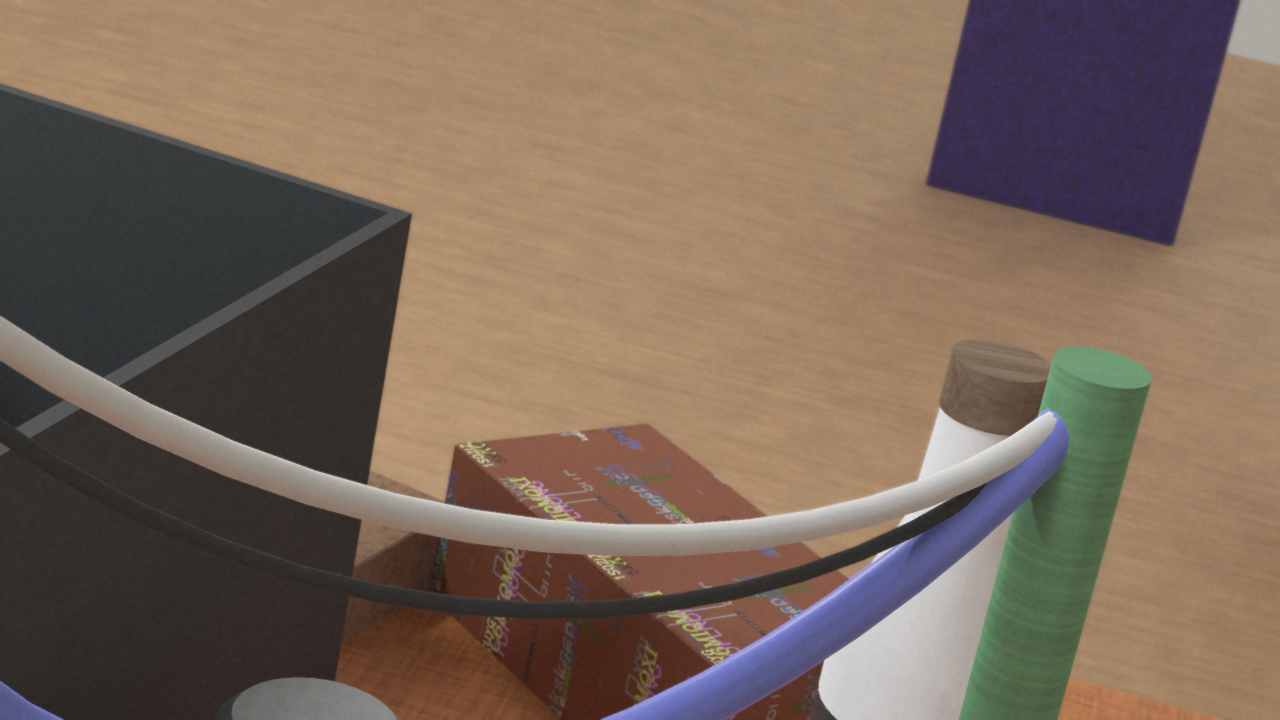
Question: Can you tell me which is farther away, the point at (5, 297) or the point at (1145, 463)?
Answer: The point at (1145, 463).

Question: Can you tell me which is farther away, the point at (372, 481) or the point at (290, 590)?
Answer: The point at (372, 481).

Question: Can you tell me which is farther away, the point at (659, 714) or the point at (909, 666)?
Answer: The point at (909, 666).

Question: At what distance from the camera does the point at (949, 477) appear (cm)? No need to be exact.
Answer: About 59 cm.

